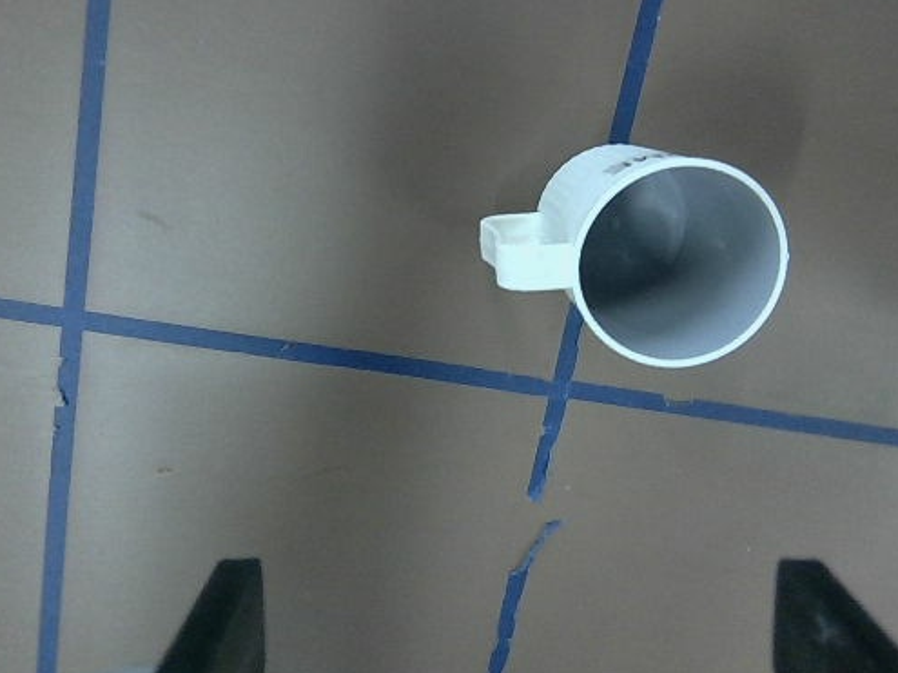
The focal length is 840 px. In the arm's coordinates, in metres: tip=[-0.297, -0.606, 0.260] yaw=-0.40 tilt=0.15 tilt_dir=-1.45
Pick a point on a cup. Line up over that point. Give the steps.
Cup: pixel (666, 247)
Where the gripper would land: (434, 274)
Error right in the image ≈ 0.116 m
Error up in the image ≈ 0.011 m
Image right, in the arm's axes = (cos(yaw), sin(yaw)) = (cos(-0.40), sin(-0.40)) = (0.921, -0.389)
Image up, in the arm's axes = (-sin(yaw), cos(yaw)) = (0.389, 0.921)
Move = error right × image right + error up × image up = 0.116 × (0.921, -0.389) + 0.011 × (0.389, 0.921) = (0.111, -0.035) m
New position = tip + move = (-0.297, -0.606) + (0.111, -0.035) = (-0.186, -0.641) m
Distance to move = √(0.111² + (-0.035)²) = 0.116 m
Lined up to begin with (within 0.02 m)? 0.116 ≥ 0.02, so no
